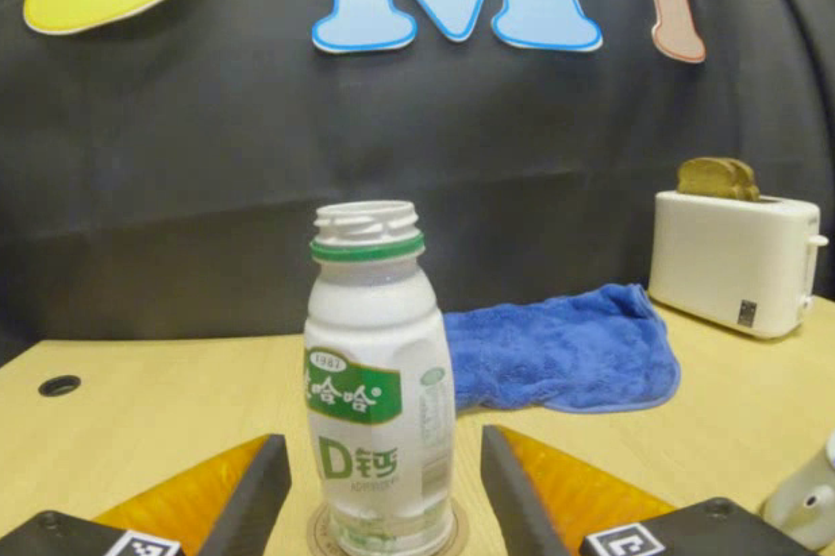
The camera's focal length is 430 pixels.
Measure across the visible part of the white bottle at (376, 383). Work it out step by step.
Real size ≈ 5.4 cm
Opposite edges: (304, 390), (452, 376)
Apparent size = √((452 − 304)² + (390 − 376)²) = 149 px
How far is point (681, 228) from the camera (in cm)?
47.7
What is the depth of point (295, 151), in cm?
45.4
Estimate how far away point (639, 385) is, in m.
0.311
